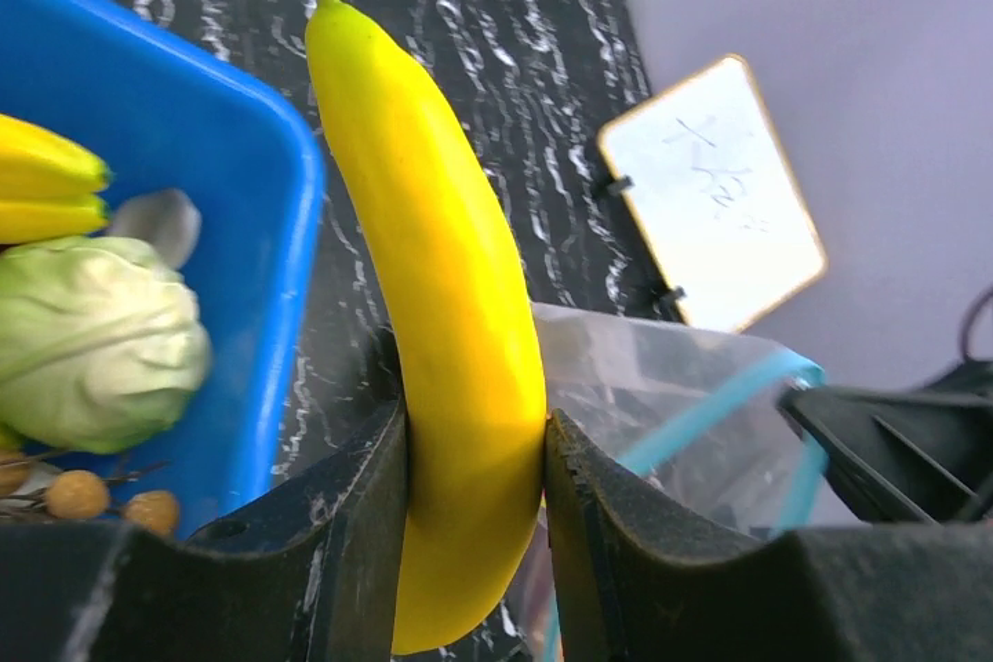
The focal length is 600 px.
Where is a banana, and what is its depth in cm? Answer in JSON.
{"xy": [439, 237], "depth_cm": 11.7}
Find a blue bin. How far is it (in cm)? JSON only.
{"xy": [61, 62], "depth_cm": 24.8}
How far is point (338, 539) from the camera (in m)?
0.07
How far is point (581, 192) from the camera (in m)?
0.67
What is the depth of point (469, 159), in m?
0.12
